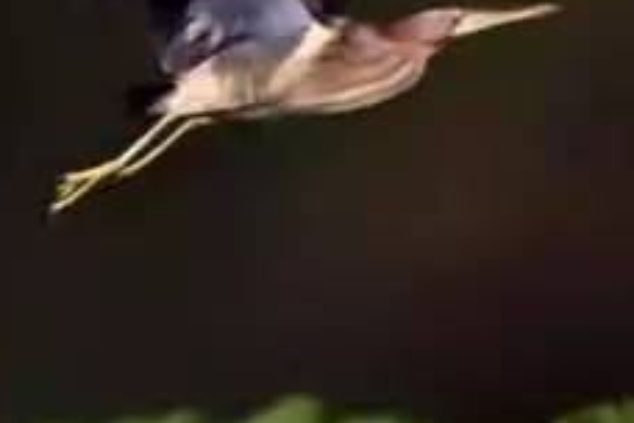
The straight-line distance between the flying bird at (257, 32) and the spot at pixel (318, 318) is 0.19 m.
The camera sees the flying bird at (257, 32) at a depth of 2.51 m.
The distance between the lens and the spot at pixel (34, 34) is 2.60 m.
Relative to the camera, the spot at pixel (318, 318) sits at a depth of 2.61 m.
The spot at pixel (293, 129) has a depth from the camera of 2.56 m.
